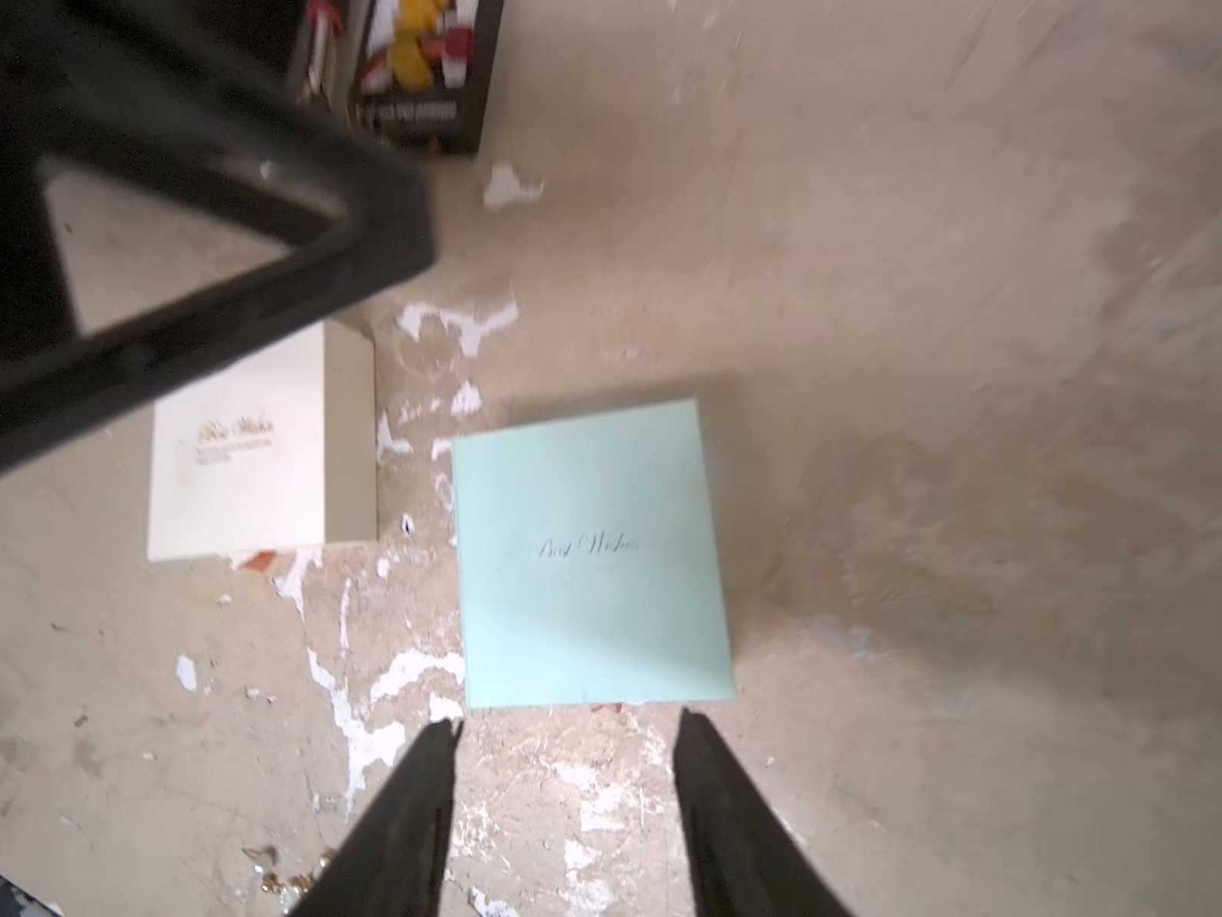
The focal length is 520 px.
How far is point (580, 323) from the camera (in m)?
0.229
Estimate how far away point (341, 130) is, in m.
0.079
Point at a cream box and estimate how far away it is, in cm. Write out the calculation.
Location: (244, 468)
Edge pixels: (151, 444), (376, 438)
Span in pixels = √((376 − 151)² + (444 − 438)²) = 225 px
Real span ≈ 10.0 cm
Distance from the camera = focal length × real span / span in pixels = 520 × 10.0 / 225 = 23.1 cm
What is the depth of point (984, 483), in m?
0.182
